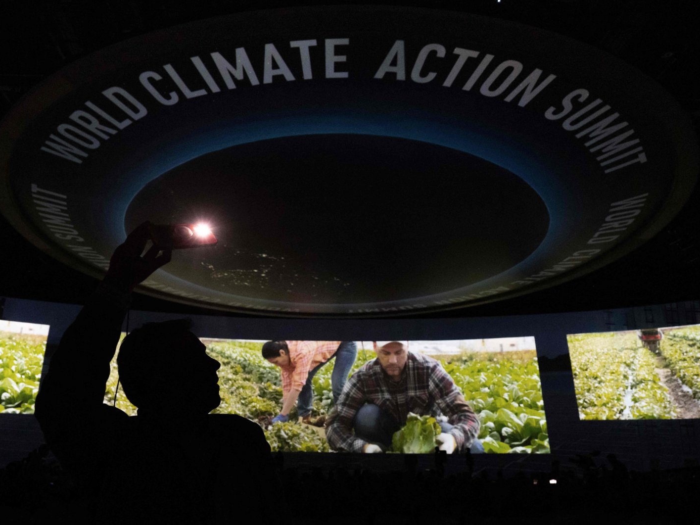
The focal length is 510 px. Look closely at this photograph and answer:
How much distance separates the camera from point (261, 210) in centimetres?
917

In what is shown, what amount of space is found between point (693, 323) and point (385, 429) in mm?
11001

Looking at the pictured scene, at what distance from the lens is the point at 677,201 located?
29.0 feet

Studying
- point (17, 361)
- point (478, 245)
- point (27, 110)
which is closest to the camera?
point (27, 110)

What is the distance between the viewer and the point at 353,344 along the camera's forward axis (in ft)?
63.3

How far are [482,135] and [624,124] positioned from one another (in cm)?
180

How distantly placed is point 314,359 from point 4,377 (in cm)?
1050

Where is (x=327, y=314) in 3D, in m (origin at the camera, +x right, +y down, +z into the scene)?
(-0.76, 1.71, 16.66)

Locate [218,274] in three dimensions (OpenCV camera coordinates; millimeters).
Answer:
(-3244, 294, 12398)

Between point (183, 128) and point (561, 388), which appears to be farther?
point (561, 388)

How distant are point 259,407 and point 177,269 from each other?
7.98 metres

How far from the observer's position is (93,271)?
12.7m

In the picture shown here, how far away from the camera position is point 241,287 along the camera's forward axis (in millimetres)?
13478

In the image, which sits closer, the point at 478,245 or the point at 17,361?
the point at 478,245

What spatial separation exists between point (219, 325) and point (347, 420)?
5901 millimetres

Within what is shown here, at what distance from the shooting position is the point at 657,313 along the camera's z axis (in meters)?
18.0

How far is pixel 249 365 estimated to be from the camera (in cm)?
1863

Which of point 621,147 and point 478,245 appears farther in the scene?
point 478,245

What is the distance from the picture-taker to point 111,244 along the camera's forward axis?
10880 mm

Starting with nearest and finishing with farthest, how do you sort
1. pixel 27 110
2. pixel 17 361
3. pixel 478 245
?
pixel 27 110
pixel 478 245
pixel 17 361

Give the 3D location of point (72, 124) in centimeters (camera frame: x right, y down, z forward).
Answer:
(-371, -185, 669)

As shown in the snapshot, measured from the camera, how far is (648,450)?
17401 mm

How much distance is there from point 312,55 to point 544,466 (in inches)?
672
